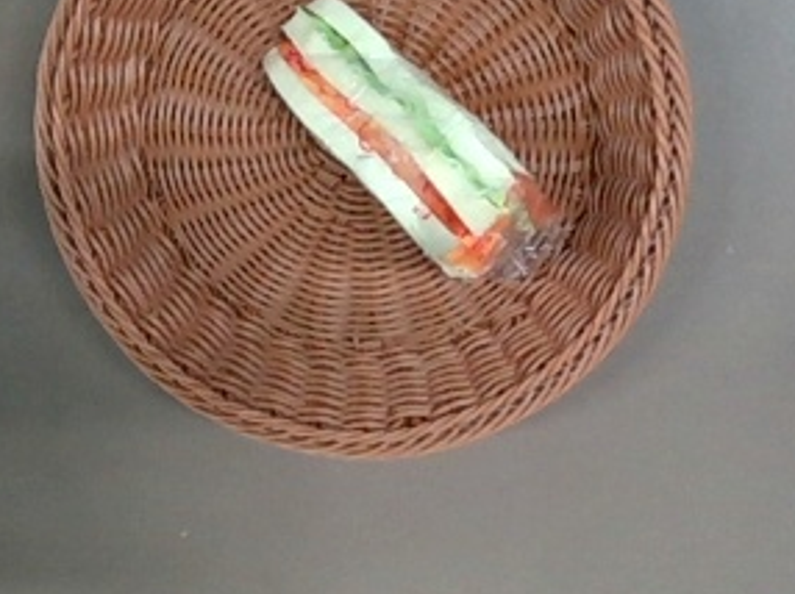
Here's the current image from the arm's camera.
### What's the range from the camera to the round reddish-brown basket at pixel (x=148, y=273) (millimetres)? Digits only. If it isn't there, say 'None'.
531

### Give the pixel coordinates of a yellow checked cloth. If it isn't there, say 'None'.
None

